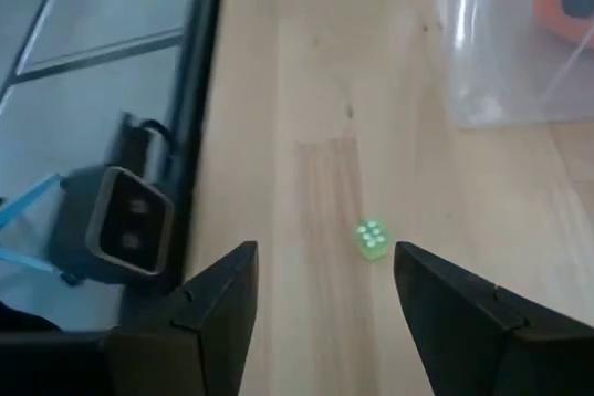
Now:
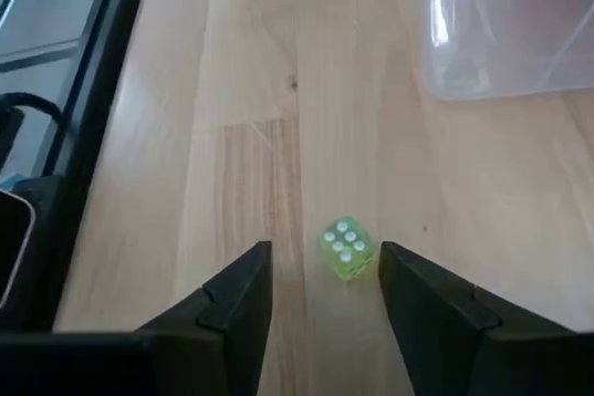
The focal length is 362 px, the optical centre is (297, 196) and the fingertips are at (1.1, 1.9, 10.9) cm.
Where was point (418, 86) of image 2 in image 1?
[445, 115]
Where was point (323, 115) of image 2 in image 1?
[375, 141]
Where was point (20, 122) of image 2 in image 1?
[149, 141]
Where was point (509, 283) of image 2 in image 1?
[500, 269]
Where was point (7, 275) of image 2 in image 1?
[157, 246]
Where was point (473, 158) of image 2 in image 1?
[485, 173]
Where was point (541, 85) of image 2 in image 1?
[535, 116]
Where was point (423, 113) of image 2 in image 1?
[448, 137]
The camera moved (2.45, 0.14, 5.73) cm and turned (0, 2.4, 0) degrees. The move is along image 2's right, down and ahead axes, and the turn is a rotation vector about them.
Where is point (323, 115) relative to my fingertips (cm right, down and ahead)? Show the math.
In image 1: (375, 141)
Lens distortion: small
Corrected for the turn = (375, 141) rotated by (0, -2.4, 0) degrees = (359, 141)
Parallax in x = 359 - 323 = 36 px
Pixels from centre = 359 - 297 = 62 px
Depth = (focal length * move right - pixels from centre * move ahead) / parallax = (362 * 2.45 - 62 * 5.73) / 36 = (886.9 - 355.26) / 36 = 531.64 / 36 = 14.8 cm
Right of the camera = (x - centre x) * depth / focal length = (323 - 297) * 14.8 / 362 = 1.1 cm
Down from the camera = (y - centre y) * depth / focal length = (115 - 196) * 14.8 / 362 = -3.3 cm
From the fingertips = (right, down, depth) - fingertips = (1.1, -3.3, 14.8) - (1.1, 1.9, 10.9) = (0.0, -5.2, 3.9) cm
Would the fingertips close on that exact spot? no
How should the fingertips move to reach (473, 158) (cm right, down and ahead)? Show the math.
In image 1: (485, 173)
Lens distortion: small
Corrected for the turn = (485, 173) rotated by (0, -2.4, 0) degrees = (466, 173)
Parallax in y = 173 - 158 = 15 px
Pixels from centre = 173 - 196 = -23 px
Depth = (focal length * move down - pixels from centre * move ahead) / parallax = (362 * 0.14 - (-23) * 5.73) / 15 = (50.68 - (-131.79)) / 15 = 182.47 / 15 = 12.2 cm
Right of the camera = (x - centre x) * depth / focal length = (473 - 297) * 12.2 / 362 = 5.9 cm
Down from the camera = (y - centre y) * depth / focal length = (158 - 196) * 12.2 / 362 = -1.3 cm
From the fingertips = (right, down, depth) - fingertips = (5.9, -1.3, 12.2) - (1.1, 1.9, 10.9) = (4.8, -3.2, 1.3) cm
Would the fingertips close on that exact spot? no
